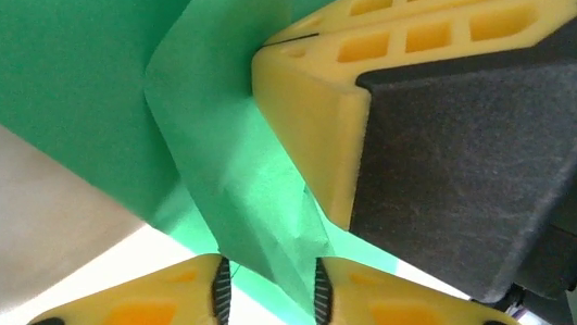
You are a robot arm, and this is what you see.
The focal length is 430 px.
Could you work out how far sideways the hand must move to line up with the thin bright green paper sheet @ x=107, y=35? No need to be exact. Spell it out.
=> three centimetres left
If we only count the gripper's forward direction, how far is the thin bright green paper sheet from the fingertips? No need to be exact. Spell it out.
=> one centimetre
